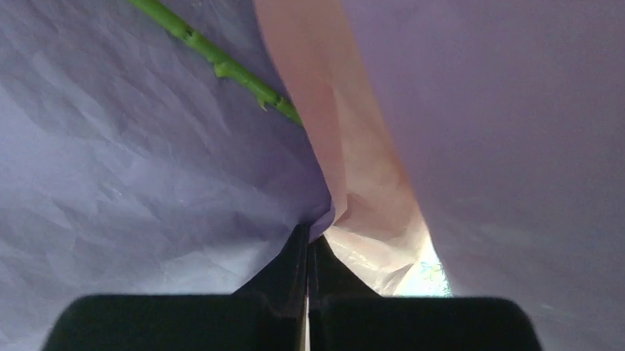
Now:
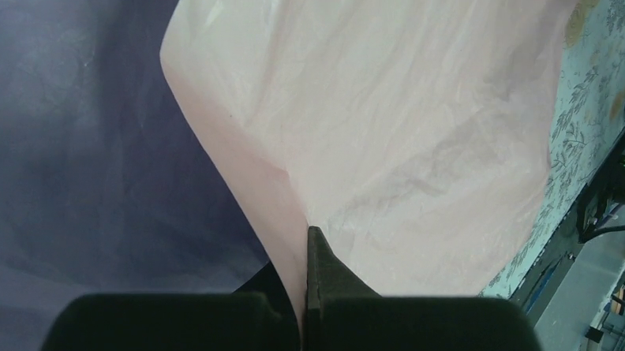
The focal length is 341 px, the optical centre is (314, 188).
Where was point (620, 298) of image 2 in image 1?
out of view
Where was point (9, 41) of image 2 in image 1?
out of view
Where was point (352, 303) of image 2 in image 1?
on the gripper
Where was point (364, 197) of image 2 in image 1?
hidden
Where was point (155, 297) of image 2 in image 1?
on the gripper
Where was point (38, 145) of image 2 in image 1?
out of view
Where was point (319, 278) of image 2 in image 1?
on the gripper
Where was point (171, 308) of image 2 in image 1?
on the gripper
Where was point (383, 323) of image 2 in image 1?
on the gripper
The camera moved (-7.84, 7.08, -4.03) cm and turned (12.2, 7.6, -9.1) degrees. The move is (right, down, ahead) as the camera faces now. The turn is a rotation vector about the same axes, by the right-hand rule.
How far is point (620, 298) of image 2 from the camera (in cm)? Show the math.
Same point in image 1: out of view, so can't triangulate
Estimated depth: about 88.9 cm
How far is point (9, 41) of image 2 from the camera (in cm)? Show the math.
Same point in image 1: out of view, so can't triangulate
Estimated depth: about 8.2 cm
